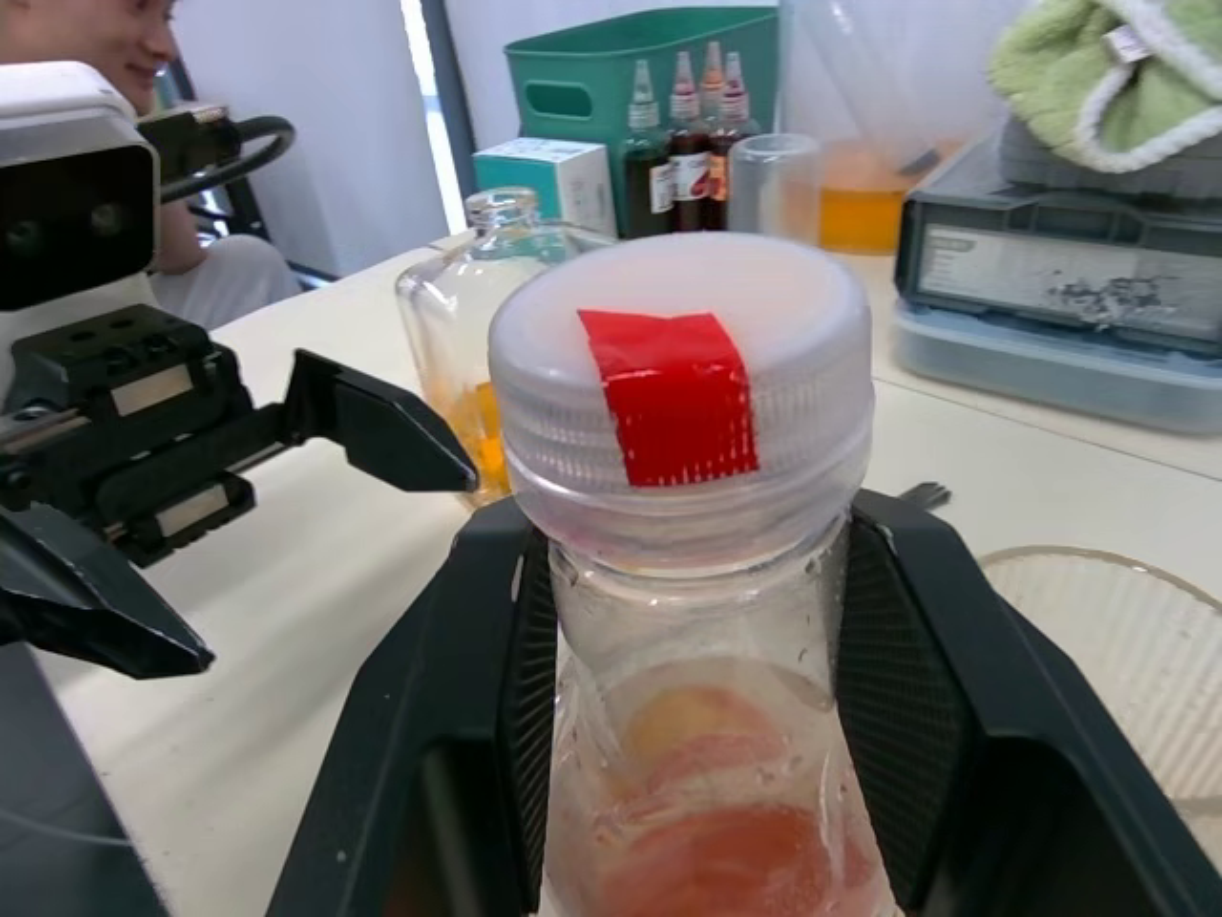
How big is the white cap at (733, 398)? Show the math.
Physical size ≈ 3.4 cm
Edges: (501, 411), (871, 391)
Size in pixels = √((871 − 501)² + (411 − 391)²) = 371 px
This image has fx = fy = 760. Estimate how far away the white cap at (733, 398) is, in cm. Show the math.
Distance = focal length × physical size ÷ size in pixels = 760 × 3.4 ÷ 371 = 7.0 cm
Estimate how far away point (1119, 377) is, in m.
0.361
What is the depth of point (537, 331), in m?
0.069
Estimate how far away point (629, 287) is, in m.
0.075
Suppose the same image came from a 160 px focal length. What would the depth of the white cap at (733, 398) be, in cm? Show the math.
Distance = focal length × physical size ÷ size in pixels = 160 × 3.4 ÷ 371 = 1.5 cm
